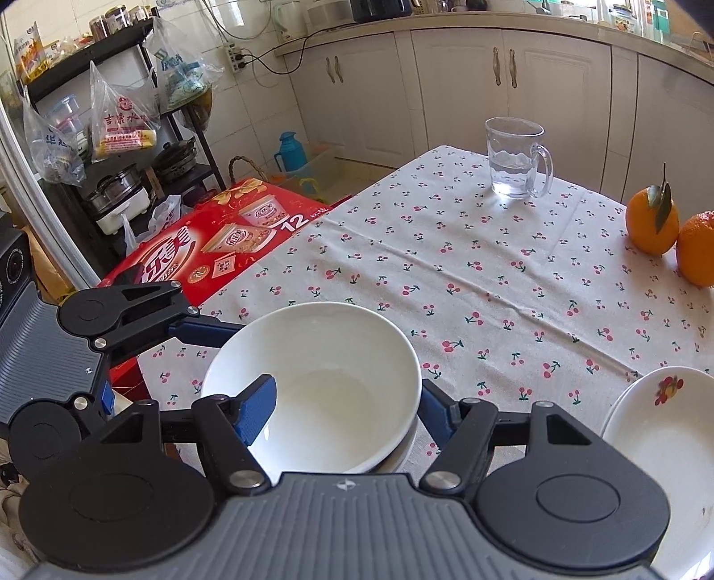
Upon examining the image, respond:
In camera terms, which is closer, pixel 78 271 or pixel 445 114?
pixel 78 271

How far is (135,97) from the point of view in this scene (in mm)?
846

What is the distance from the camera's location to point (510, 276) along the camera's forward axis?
1.016 feet

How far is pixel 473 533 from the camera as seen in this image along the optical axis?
0.137 ft

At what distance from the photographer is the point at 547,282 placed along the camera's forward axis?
0.291m

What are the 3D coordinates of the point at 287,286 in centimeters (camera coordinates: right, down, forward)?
(-6.5, -2.3, 37.0)

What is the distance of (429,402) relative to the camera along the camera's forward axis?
125mm

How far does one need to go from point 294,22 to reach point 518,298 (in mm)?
1868

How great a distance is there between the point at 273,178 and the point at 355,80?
650 mm

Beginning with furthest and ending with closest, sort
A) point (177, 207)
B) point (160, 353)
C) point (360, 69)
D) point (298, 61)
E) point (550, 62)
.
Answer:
point (298, 61) > point (360, 69) > point (177, 207) > point (550, 62) > point (160, 353)

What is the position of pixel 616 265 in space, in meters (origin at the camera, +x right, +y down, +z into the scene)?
(0.310, -0.047, 0.284)

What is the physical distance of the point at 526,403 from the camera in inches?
8.65

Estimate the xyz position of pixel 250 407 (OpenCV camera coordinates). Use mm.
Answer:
(-32, 34, 107)

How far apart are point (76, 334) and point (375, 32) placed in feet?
4.803

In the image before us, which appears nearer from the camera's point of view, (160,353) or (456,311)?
(456,311)

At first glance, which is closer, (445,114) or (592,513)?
(592,513)

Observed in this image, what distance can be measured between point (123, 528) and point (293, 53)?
196.8cm

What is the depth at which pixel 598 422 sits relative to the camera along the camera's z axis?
0.189m

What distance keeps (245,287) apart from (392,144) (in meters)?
1.357

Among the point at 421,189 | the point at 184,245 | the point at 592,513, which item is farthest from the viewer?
the point at 184,245

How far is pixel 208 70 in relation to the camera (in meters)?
0.911

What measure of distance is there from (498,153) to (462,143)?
975mm

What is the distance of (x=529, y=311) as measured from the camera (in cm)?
27.4
